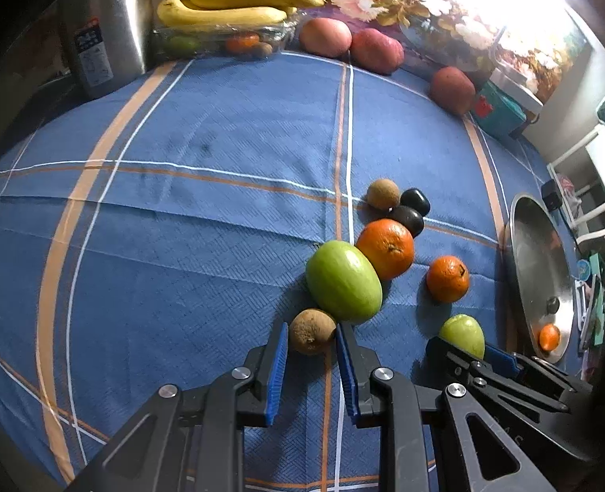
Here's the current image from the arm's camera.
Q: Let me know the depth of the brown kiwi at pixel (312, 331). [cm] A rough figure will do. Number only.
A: 12
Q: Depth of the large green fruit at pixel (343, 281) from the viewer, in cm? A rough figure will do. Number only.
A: 13
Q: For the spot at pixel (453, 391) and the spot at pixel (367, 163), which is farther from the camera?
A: spot at pixel (367, 163)
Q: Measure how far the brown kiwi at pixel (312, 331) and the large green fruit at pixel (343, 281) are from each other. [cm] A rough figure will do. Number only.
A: 3
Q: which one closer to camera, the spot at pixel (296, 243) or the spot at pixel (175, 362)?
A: spot at pixel (175, 362)
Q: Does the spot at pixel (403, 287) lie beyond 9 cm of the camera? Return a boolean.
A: true
